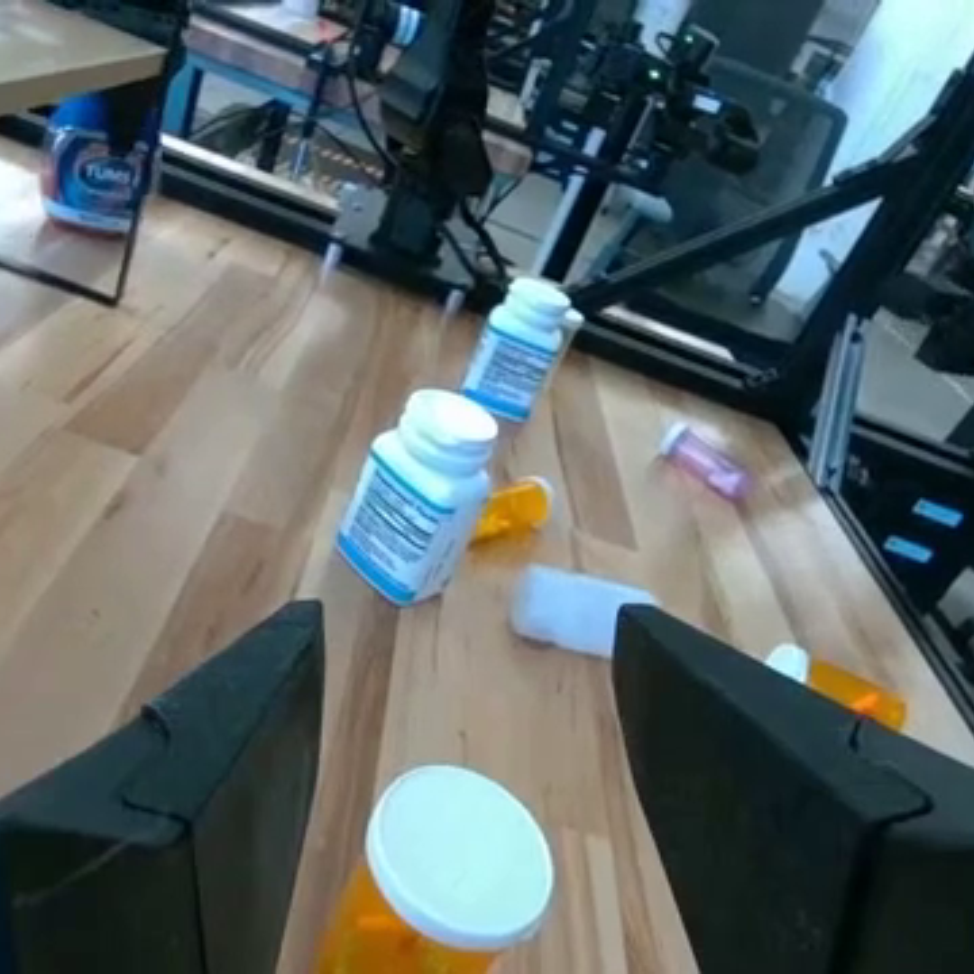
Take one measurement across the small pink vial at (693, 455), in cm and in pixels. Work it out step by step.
Actual span: about 6.7 cm
Opposite edges: (665, 433), (741, 494)
Apparent span = sqrt((741 - 665)^2 + (494 - 433)^2) = 97 px
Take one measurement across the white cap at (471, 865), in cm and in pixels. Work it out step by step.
Actual span: about 4.4 cm
Opposite edges: (374, 816), (548, 904)
Apparent span = sqrt((548 - 374)^2 + (904 - 816)^2) = 195 px
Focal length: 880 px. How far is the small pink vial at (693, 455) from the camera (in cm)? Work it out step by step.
Depth = focal length * actual span / apparent span = 880 * 6.7 / 97 = 60.8 cm
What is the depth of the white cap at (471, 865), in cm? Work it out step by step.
Depth = focal length * actual span / apparent span = 880 * 4.4 / 195 = 19.9 cm
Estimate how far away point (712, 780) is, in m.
0.080
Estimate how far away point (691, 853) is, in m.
0.085
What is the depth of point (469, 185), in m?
0.714
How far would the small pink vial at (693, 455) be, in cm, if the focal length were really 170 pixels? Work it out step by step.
Depth = focal length * actual span / apparent span = 170 * 6.7 / 97 = 11.7 cm
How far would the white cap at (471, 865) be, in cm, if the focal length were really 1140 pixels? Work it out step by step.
Depth = focal length * actual span / apparent span = 1140 * 4.4 / 195 = 25.7 cm
